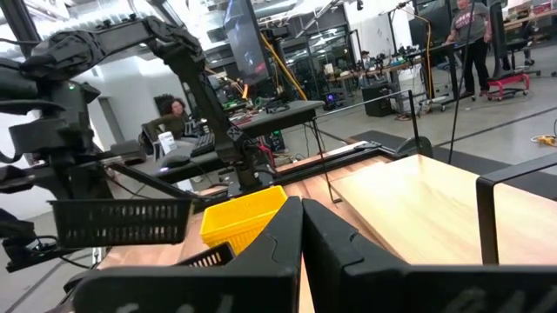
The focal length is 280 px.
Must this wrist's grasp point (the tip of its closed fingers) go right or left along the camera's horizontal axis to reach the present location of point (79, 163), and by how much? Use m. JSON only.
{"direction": "left", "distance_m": 0.273}

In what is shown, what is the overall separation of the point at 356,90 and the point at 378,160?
399.4cm

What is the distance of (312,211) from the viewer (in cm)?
8.9

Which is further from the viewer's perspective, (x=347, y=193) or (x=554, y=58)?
(x=554, y=58)

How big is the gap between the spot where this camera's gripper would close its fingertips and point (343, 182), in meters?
0.495

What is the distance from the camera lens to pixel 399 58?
12.680 feet

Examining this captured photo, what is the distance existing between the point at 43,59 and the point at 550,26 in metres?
5.371

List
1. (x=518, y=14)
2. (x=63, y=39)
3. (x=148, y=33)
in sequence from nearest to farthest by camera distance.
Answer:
(x=63, y=39), (x=148, y=33), (x=518, y=14)

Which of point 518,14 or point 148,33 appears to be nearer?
point 148,33

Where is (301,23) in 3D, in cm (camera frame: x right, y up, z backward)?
(38.1, 205.7, -429.8)

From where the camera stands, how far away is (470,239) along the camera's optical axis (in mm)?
341

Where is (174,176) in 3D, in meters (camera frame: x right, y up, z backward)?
(-0.379, -0.071, -1.042)

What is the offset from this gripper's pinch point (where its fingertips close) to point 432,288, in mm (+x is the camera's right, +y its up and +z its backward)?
(9, 2, 75)

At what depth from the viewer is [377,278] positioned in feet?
0.137

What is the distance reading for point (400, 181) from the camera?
53.0cm

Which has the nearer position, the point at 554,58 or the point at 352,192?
the point at 352,192

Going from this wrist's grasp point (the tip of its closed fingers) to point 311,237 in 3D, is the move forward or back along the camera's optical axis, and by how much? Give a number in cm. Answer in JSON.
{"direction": "back", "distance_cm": 2.6}

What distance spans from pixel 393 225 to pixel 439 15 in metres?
4.241

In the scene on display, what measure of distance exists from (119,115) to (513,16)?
5545mm

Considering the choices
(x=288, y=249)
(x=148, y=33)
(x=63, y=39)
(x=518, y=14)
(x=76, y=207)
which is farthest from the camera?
(x=518, y=14)

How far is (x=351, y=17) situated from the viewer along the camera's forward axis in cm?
428.0

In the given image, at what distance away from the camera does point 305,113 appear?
112.6cm

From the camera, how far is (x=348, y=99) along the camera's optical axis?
4474 millimetres

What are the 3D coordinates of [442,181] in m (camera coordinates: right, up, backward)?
(0.291, -0.041, -0.491)

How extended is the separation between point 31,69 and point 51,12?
416.4cm

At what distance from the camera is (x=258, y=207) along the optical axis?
21.99 inches

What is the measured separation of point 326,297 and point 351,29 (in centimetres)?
481.1
